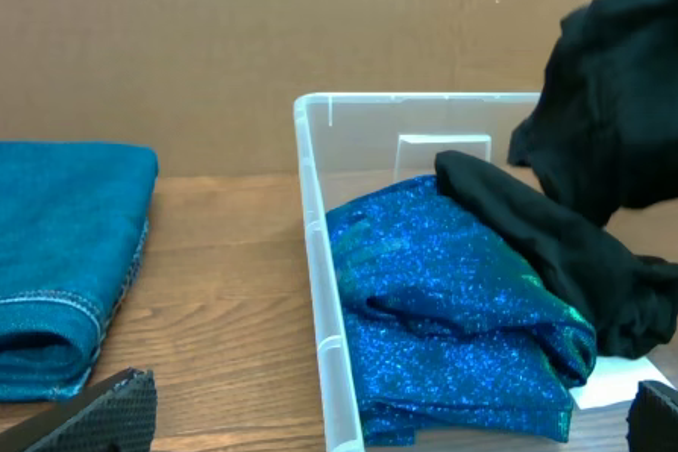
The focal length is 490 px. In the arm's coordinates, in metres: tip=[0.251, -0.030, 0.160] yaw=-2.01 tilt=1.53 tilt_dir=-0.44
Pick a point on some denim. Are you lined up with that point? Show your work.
Denim: pixel (26, 210)
Spot straight below the gripper: below the picture
Error right in the picture ≈ -0.282 m
Error up in the picture ≈ 0.276 m
Picture right, in the arm's axes = (cos(yaw), sin(yaw)) = (cos(-2.01), sin(-2.01)) = (-0.425, -0.905)
Picture up, in the arm's axes = (-sin(yaw), cos(yaw)) = (0.905, -0.425)
Move = error right · picture right + error up · picture up = -0.282 · (-0.425, -0.905) + 0.276 · (0.905, -0.425) = (0.370, 0.138) m
New position = tip + move = (0.251, -0.030) + (0.370, 0.138) = (0.621, 0.108) m
Length of the move = √(0.370² + 0.138²) = 0.395 m
Lined up (within 0.02 m)? 0.395 ≥ 0.02, so no
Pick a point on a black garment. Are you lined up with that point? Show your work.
Black garment: pixel (656, 117)
Spot straight below the gripper: below the picture
Error right in the picture ≈ 0.153 m
Error up in the picture ≈ 0.210 m
Picture right, in the arm's axes = (cos(yaw), sin(yaw)) = (cos(-2.01), sin(-2.01)) = (-0.425, -0.905)
Picture up, in the arm's axes = (-sin(yaw), cos(yaw)) = (0.905, -0.425)
Move = error right · picture right + error up · picture up = 0.153 · (-0.425, -0.905) + 0.210 · (0.905, -0.425) = (0.125, -0.228) m
New position = tip + move = (0.251, -0.030) + (0.125, -0.228) = (0.376, -0.258) m
Length of the move = √(0.125² + (-0.228)²) = 0.260 m
Lined up (within 0.02 m)? 0.260 ≥ 0.02, so no
